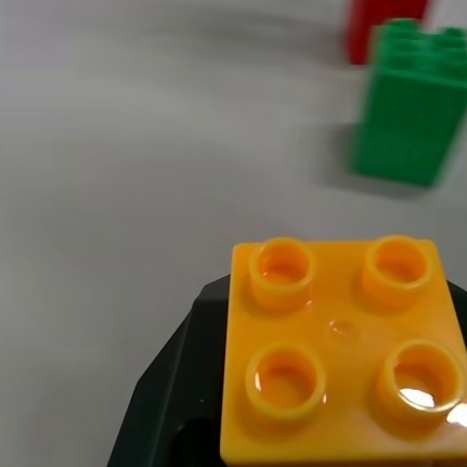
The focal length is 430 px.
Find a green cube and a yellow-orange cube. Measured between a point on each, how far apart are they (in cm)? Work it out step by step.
Green cube: pixel (413, 103), depth: about 12.1 cm
Yellow-orange cube: pixel (350, 363), depth: about 6.1 cm
Difference in the image plane: about 6.6 cm
Depth difference = 12.1 - 6.1 = 6.0 cm
Straight-line distance = sqrt(difference in the image plane^2 + depth difference^2) = sqrt(6.6^2 + 6.0^2) = 8.9 cm
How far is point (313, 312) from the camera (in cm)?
6.6
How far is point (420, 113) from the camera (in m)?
0.12
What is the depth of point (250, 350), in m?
0.06
